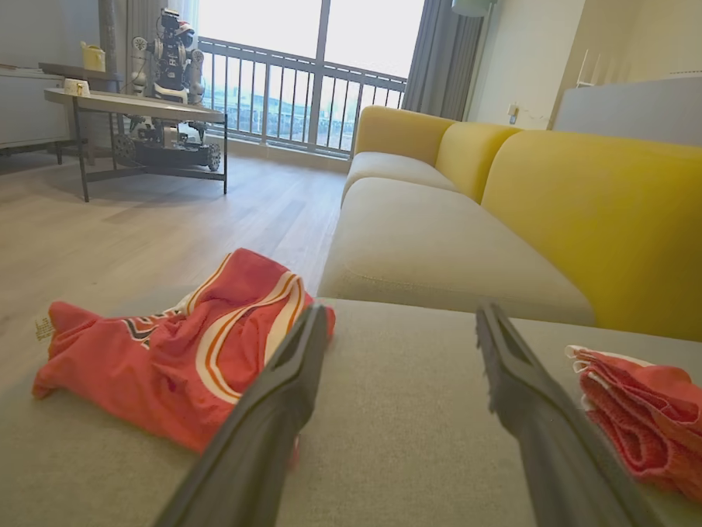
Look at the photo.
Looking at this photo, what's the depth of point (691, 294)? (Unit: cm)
64.6

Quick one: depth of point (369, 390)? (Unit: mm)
340

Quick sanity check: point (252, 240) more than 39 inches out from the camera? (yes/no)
yes

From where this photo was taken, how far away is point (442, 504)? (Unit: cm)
24.3

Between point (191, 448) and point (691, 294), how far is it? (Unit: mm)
860

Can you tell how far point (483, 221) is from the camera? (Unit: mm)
1204

